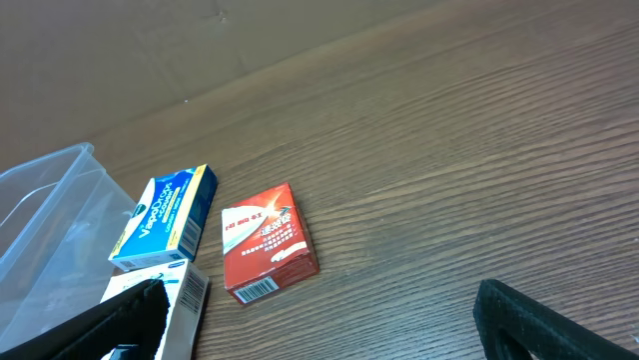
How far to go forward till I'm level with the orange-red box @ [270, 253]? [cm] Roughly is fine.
13 cm
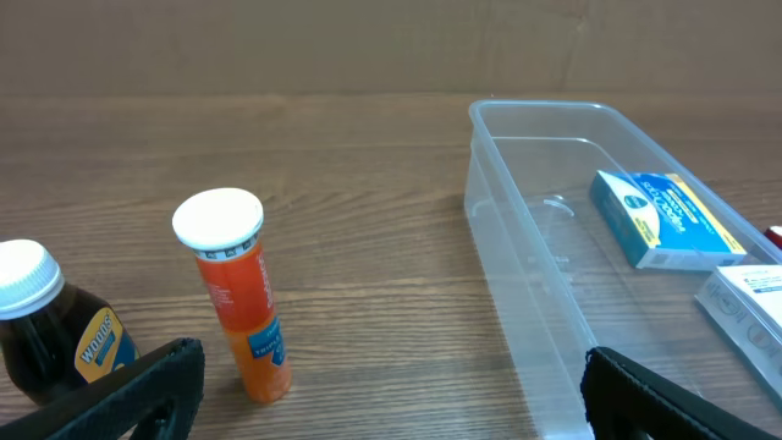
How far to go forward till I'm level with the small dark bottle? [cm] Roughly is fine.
7 cm
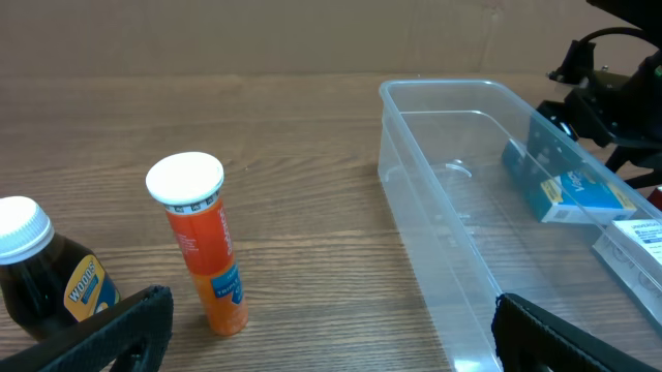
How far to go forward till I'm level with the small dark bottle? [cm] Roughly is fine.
7 cm
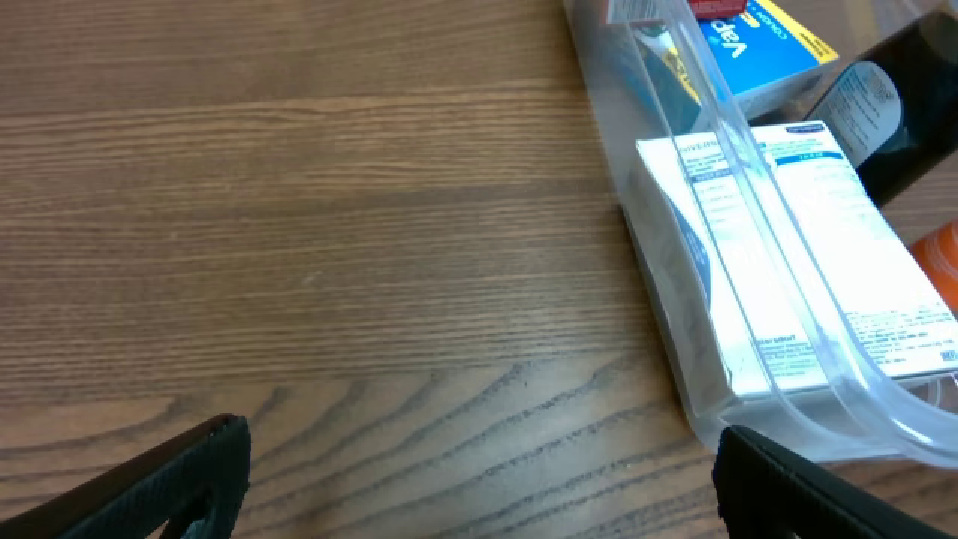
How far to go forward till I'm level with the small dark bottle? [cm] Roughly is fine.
12 cm
